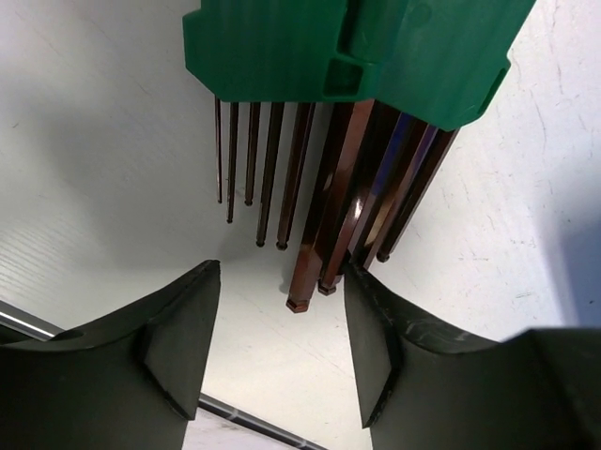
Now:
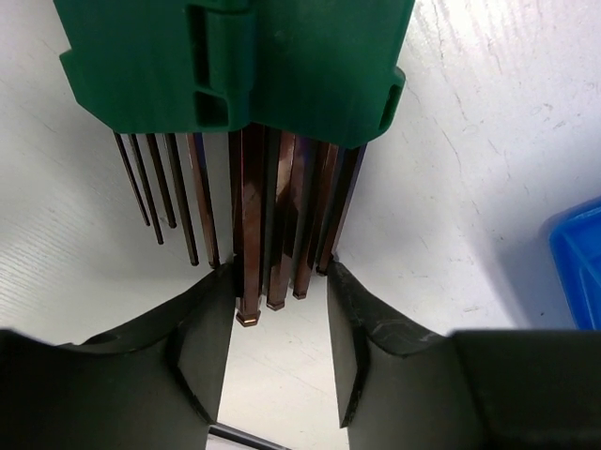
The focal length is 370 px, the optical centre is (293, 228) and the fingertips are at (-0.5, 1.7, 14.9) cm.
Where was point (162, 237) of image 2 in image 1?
[233, 215]
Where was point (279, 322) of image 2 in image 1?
[330, 307]
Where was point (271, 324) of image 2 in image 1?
[322, 308]
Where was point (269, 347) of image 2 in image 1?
[315, 332]
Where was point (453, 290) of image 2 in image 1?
[509, 274]
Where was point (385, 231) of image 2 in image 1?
[457, 209]
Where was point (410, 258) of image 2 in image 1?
[475, 239]
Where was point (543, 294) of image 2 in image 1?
[595, 281]
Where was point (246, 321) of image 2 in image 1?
[298, 306]
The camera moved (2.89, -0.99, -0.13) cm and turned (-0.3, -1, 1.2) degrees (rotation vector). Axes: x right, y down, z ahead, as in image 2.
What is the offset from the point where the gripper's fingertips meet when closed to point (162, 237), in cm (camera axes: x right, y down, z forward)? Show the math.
In image 1: (233, 215)
Lens distortion: small
Without the rotation = (233, 215) rotated by (0.3, 1, -1.2) degrees = (239, 214)
Disparity in x = 239 - 162 = 77 px
Pixels from centre = 239 - 293 = -54 px
Depth = (focal length * move right - pixels from centre * move ahead) / disparity = (370 * 2.89 - (-54) * (-0.13)) / 77 = (1069.3 - 7.02) / 77 = 1062.28 / 77 = 13.8 cm
Right of the camera = (x - centre x) * depth / focal length = (162 - 293) * 13.8 / 370 = -4.9 cm
Down from the camera = (y - centre y) * depth / focal length = (237 - 228) * 13.8 / 370 = 0.3 cm
Offset = (right, down, depth) - fingertips = (-4.9, 0.3, 13.8) - (-0.5, 1.7, 14.9) = (-4.4, -1.4, -1.1) cm
Between the fingers? maybe
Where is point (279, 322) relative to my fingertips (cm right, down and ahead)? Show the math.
In image 1: (330, 307)
Lens distortion: small
Without the rotation = (330, 307) rotated by (0.3, 1, -1.2) degrees = (338, 304)
Disparity in x = 338 - 279 = 59 px
Pixels from centre = 338 - 293 = 45 px
Depth = (focal length * move right - pixels from centre * move ahead) / disparity = (370 * 2.89 - 45 * (-0.13)) / 59 = (1069.3 - (-5.85)) / 59 = 1075.15 / 59 = 18.2 cm
Right of the camera = (x - centre x) * depth / focal length = (279 - 293) * 18.2 / 370 = -0.7 cm
Down from the camera = (y - centre y) * depth / focal length = (322 - 228) * 18.2 / 370 = 4.6 cm
Offset = (right, down, depth) - fingertips = (-0.7, 4.6, 18.2) - (-0.5, 1.7, 14.9) = (-0.2, 2.9, 3.3) cm
Between the fingers? no
